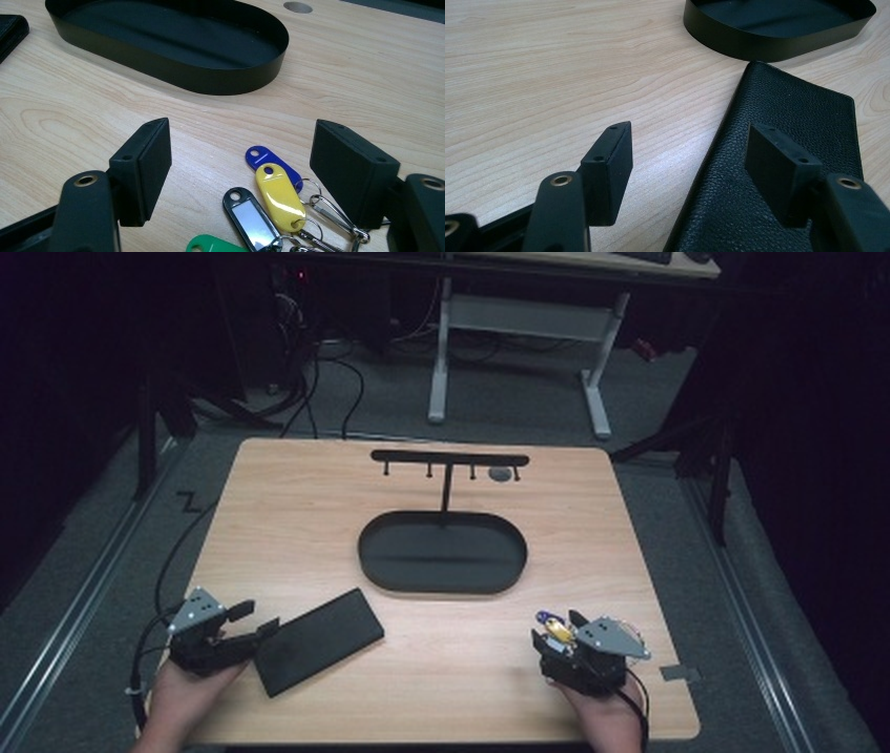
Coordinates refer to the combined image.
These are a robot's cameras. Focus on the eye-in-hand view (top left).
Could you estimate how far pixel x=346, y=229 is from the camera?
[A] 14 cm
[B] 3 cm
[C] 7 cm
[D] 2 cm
[A] 14 cm
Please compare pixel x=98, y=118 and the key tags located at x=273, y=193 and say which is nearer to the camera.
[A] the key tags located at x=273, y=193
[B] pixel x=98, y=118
[A] the key tags located at x=273, y=193
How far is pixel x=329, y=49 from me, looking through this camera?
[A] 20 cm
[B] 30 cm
[B] 30 cm
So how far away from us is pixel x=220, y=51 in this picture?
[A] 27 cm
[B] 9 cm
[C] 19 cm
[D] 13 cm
[A] 27 cm
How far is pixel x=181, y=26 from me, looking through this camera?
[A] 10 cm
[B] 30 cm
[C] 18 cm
[B] 30 cm
